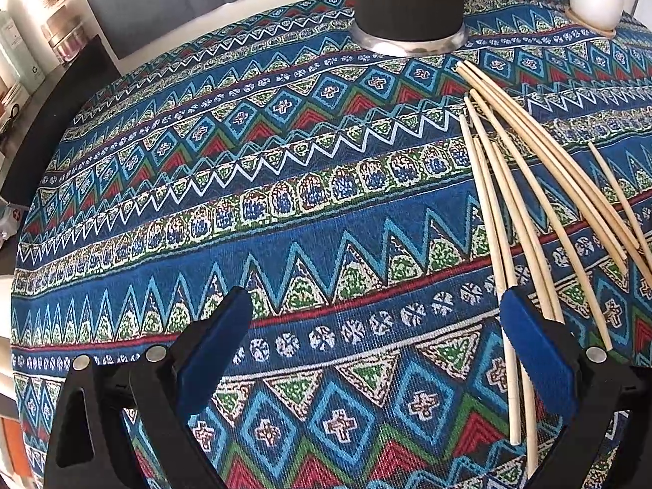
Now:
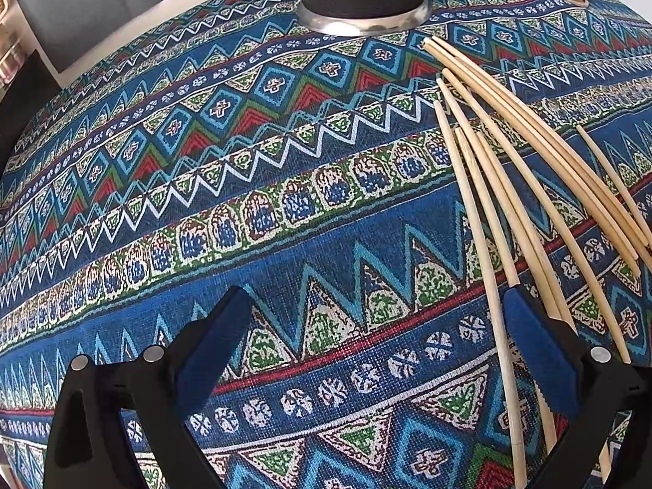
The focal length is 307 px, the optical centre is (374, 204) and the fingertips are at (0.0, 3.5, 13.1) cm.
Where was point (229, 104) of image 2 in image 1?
[291, 103]
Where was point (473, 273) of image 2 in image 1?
[477, 251]
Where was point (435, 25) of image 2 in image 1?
[469, 50]
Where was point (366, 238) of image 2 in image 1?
[395, 215]
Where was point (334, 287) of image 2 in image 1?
[365, 250]
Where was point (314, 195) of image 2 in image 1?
[357, 180]
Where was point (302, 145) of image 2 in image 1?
[350, 142]
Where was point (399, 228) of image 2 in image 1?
[421, 210]
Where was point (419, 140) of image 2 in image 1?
[445, 145]
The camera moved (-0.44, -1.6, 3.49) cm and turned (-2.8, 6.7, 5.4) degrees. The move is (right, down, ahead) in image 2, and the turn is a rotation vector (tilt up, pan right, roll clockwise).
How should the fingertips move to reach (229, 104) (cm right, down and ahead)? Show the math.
Same point in image 1: (291, 103)
Lens distortion: too large to triangulate
Estimated depth ≈ 16.7 cm
Right of the camera ≈ -8.9 cm
Down from the camera ≈ -6.2 cm
From the fingertips = (right, down, depth) - fingertips = (-8.9, -6.2, 16.7) - (0.0, 3.5, 13.1) = (-8.9, -9.7, 3.6) cm
Between the fingers? no
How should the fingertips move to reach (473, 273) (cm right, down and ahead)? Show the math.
Same point in image 1: (477, 251)
Lens distortion: small
With the camera's turn undone = (477, 251) rotated by (2.8, -6.7, -5.4) degrees = (441, 227)
Shift in y = 227 - 273 = -46 px
Pixels from centre = 227 - 204 = 23 px
Depth = (focal length * move down - pixels from centre * move ahead) / shift = (307 * (-1.6) - 23 * 3.49) / (-46) = (-491.2 - 80.27) / (-46) = -571.47 / (-46) = 12.4 cm
Right of the camera ≈ 4.2 cm
Down from the camera ≈ 3.0 cm
From the fingertips = (right, down, depth) - fingertips = (4.2, 3.0, 12.4) - (0.0, 3.5, 13.1) = (4.2, -0.5, -0.7) cm
Between the fingers? maybe
